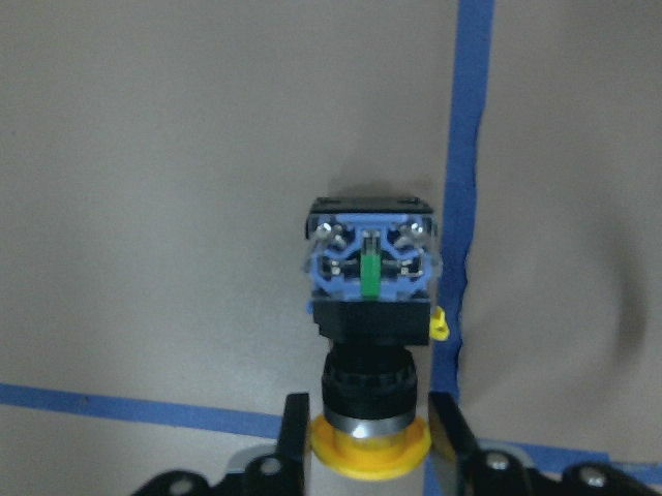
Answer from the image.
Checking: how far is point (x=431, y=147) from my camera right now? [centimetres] I'd say 15.0 centimetres.
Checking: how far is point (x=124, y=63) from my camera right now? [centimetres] I'd say 16.3 centimetres.
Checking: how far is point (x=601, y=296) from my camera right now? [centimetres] I'd say 14.9 centimetres.
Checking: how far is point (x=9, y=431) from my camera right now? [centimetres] I'd say 20.4 centimetres.
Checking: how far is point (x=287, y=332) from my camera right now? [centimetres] I'd say 17.1 centimetres.
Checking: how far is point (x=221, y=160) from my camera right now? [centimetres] I'd say 16.3 centimetres.
